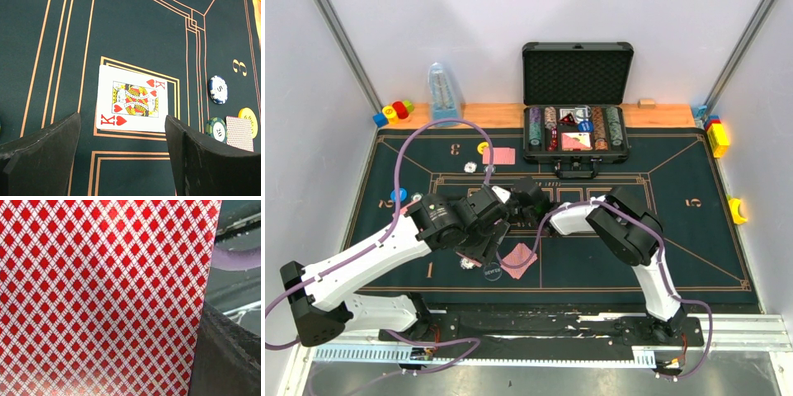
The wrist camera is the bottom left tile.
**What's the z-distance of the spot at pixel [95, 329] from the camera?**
11.0cm

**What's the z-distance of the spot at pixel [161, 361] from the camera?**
11.8cm

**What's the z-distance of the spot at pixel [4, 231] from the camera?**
9.2cm

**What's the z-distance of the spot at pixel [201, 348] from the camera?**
11.8cm

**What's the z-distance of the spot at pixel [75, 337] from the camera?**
11.0cm

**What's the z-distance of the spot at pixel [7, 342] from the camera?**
10.7cm

